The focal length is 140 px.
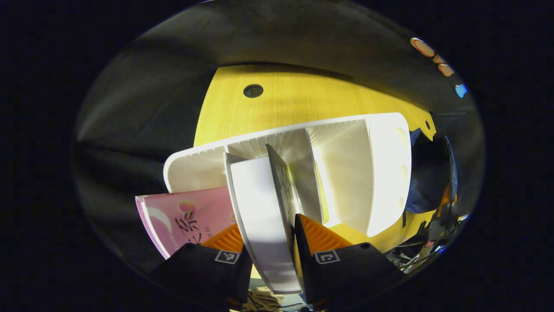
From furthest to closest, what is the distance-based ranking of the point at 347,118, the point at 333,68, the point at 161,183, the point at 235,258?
1. the point at 161,183
2. the point at 333,68
3. the point at 347,118
4. the point at 235,258

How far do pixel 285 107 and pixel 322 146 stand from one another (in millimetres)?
141

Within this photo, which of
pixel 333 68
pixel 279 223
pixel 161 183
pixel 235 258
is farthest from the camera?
pixel 161 183

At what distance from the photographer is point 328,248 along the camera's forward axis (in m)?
0.076

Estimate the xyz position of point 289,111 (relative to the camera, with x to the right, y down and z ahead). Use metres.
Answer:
(0.030, -0.128, 0.322)

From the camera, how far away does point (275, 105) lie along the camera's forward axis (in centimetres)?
31.8

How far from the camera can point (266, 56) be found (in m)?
0.260

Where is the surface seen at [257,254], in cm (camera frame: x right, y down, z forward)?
(-1.5, 8.7, 8.4)

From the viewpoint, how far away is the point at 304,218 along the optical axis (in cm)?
13.4

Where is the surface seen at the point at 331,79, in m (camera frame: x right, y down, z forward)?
(0.170, -0.277, 0.342)

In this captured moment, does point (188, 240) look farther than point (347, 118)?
No

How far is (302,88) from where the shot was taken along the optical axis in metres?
0.329

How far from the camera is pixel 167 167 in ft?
0.384

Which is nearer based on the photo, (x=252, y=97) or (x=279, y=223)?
(x=279, y=223)

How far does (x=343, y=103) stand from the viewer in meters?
0.339

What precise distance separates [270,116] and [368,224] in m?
0.324

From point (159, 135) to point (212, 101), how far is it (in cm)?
27.2

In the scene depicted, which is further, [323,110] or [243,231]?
[323,110]

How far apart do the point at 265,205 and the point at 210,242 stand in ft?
0.198

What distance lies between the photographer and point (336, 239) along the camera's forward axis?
0.086 metres

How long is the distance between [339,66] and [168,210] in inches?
18.24

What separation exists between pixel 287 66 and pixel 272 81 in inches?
3.50

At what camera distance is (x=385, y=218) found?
16.5 cm
